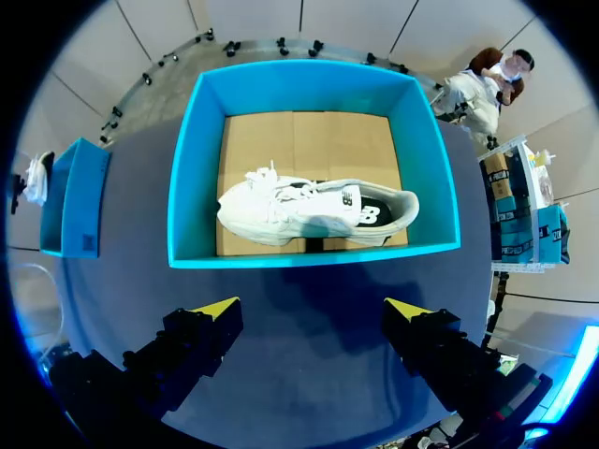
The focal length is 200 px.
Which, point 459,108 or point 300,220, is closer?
point 300,220

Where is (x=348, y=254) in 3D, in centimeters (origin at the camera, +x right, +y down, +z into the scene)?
(3.7, 2.6, 19.9)

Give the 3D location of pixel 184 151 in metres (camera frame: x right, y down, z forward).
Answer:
(-0.169, -0.104, 0.204)

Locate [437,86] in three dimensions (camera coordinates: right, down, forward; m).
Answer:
(1.357, -1.564, 1.388)

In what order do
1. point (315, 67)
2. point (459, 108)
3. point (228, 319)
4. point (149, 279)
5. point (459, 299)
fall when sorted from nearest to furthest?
point (228, 319) < point (315, 67) < point (149, 279) < point (459, 299) < point (459, 108)

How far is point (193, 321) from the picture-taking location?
64 millimetres

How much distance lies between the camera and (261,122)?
343 mm

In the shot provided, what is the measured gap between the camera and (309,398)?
307mm

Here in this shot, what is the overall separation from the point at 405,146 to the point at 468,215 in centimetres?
24.8

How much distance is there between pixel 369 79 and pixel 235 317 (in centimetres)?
37.6

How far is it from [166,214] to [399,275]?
478 millimetres

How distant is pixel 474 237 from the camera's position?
375 millimetres

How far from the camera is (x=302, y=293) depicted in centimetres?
32.8

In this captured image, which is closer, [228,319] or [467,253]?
[228,319]

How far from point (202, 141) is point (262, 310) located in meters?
0.30

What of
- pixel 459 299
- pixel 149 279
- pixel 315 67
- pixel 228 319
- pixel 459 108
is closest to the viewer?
pixel 228 319

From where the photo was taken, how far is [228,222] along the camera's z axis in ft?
0.88

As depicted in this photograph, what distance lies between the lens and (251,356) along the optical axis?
1.009ft

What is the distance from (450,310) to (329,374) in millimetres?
309

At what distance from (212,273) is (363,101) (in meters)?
0.44

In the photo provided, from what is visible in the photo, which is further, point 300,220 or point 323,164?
point 323,164

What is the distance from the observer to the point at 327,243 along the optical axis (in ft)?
1.11

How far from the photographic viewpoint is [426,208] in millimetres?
289
